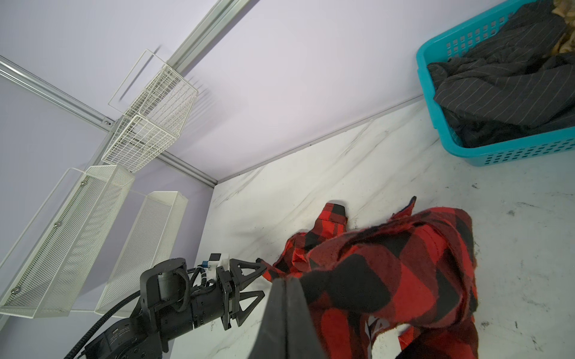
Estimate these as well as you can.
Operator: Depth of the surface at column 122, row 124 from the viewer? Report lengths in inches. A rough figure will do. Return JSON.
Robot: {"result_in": 25}
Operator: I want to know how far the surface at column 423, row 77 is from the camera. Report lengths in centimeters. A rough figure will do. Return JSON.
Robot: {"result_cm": 37}
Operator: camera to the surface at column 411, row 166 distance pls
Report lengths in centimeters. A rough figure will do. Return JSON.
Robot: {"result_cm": 42}
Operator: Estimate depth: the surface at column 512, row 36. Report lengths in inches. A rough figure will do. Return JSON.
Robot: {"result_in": 13}
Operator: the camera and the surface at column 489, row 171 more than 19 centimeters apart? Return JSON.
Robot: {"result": true}
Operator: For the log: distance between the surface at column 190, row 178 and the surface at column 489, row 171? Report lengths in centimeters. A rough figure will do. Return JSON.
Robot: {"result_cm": 92}
